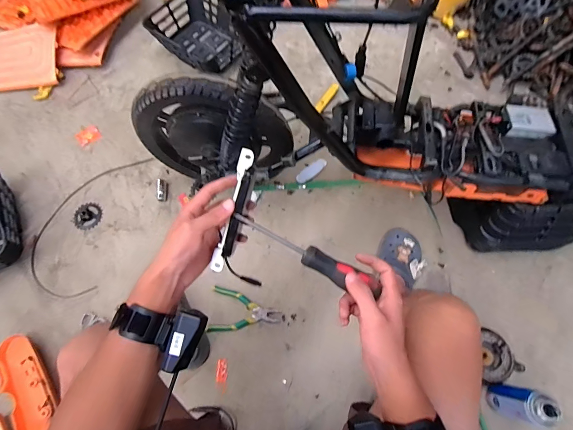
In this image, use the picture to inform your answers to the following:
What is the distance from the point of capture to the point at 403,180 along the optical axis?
71.7 centimetres

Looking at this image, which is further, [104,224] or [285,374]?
[104,224]

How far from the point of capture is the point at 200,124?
2.536ft

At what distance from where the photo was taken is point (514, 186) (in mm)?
690

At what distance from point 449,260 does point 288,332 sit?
18.91 inches

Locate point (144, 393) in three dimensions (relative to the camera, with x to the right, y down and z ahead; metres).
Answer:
(-0.163, 0.205, 0.380)

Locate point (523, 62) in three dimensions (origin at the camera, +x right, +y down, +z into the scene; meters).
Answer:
(0.781, -0.502, 1.086)

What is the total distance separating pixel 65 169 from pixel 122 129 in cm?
21.6

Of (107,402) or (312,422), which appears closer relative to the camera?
(107,402)

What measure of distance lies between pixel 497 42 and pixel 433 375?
1208 millimetres

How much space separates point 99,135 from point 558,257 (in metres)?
1.439

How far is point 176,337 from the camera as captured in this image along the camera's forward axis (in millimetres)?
379

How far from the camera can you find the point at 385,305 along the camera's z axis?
389 mm

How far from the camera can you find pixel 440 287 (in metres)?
0.891

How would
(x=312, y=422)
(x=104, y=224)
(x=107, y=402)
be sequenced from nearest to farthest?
(x=107, y=402) → (x=312, y=422) → (x=104, y=224)

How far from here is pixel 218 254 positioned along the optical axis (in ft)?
1.403

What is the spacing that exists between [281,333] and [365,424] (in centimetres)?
51.7

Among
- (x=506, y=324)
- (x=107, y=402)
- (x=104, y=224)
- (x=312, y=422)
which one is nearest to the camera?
(x=107, y=402)

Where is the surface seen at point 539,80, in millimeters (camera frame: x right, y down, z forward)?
(838, -446, 1095)

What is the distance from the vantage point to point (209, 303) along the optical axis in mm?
878

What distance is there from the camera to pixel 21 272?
0.933 meters

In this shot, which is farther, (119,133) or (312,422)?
(119,133)

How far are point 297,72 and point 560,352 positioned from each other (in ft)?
3.766
